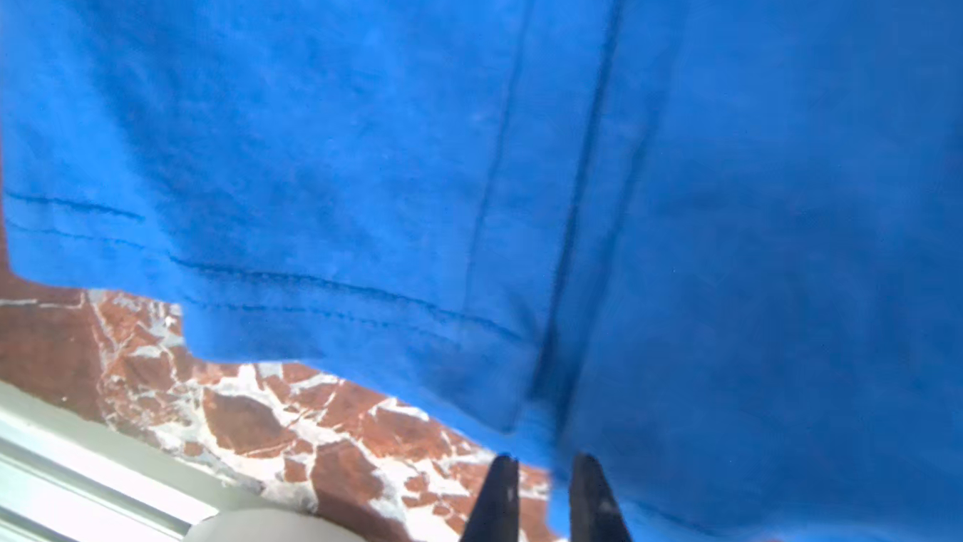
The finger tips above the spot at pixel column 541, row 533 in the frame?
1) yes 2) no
1
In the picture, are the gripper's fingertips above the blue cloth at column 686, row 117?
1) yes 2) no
2
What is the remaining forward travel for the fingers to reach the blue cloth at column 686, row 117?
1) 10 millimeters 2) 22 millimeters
2
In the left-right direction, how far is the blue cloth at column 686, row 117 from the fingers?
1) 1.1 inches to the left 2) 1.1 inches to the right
2
